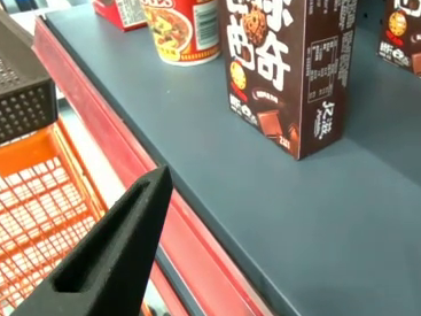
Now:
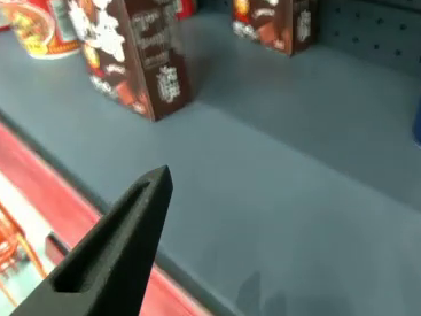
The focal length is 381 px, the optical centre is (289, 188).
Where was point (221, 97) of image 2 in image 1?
[373, 136]
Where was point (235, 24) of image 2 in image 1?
[383, 45]
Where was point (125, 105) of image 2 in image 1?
[266, 134]
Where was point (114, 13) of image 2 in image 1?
[288, 37]
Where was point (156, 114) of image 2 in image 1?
[302, 151]
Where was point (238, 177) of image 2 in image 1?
[408, 254]
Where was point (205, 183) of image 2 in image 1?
[369, 256]
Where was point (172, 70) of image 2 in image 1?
[332, 104]
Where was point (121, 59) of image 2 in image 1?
[279, 87]
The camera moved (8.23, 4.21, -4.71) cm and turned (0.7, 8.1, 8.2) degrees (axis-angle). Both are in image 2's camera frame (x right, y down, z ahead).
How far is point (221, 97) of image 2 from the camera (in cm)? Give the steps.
Same point in image 1: (373, 136)
Lens distortion: small
Without the rotation = (373, 136) rotated by (-0.7, -8.1, -8.2) degrees = (310, 134)
Disparity in x = 310 − 221 = 89 px
Pixels from centre = 310 − 289 = 21 px
Depth = (focal length × move right − pixels from centre × move ahead) / disparity = (381 × 8.23 − 21 × (-4.71)) / 89 = (3135.63 − (-98.91)) / 89 = 3234.54 / 89 = 36.3 cm
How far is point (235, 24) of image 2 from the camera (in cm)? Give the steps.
Same point in image 1: (383, 45)
Lens distortion: small
Without the rotation = (383, 45) rotated by (-0.7, -8.1, -8.2) degrees = (307, 45)
Disparity in x = 307 − 235 = 72 px
Pixels from centre = 307 − 289 = 18 px
Depth = (focal length × move right − pixels from centre × move ahead) / disparity = (381 × 8.23 − 18 × (-4.71)) / 72 = (3135.63 − (-84.78)) / 72 = 3220.41 / 72 = 44.7 cm
